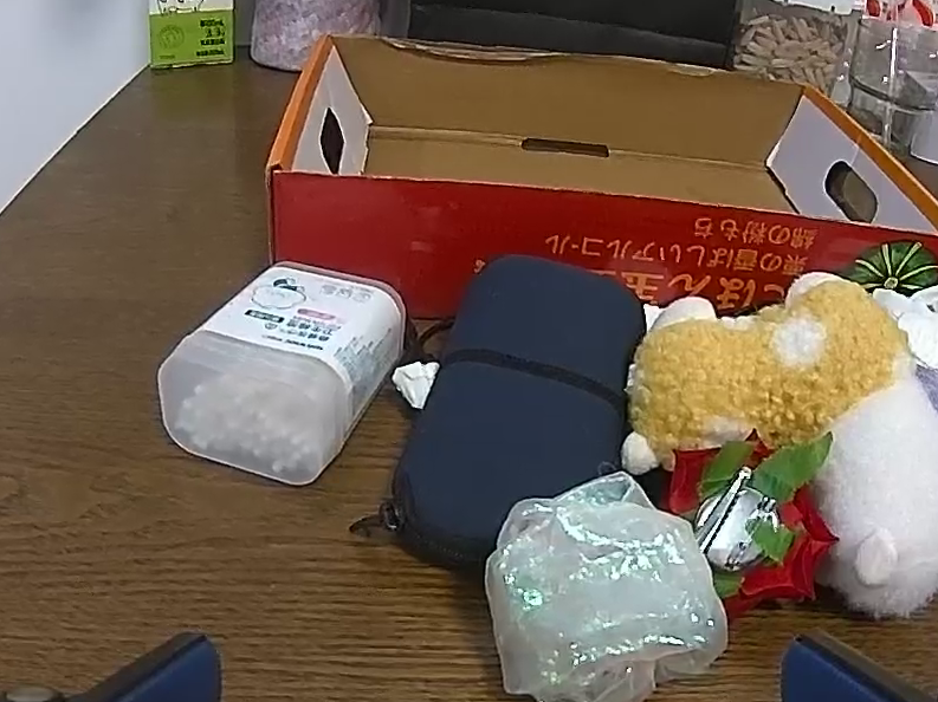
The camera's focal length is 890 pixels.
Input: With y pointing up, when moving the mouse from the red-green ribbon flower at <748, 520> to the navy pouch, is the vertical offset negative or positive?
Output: Positive.
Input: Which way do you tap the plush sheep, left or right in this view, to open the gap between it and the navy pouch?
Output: Right.
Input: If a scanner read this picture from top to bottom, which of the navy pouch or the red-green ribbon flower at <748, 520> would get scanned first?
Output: The navy pouch.
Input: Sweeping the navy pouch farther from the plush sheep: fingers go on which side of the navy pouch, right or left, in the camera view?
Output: Right.
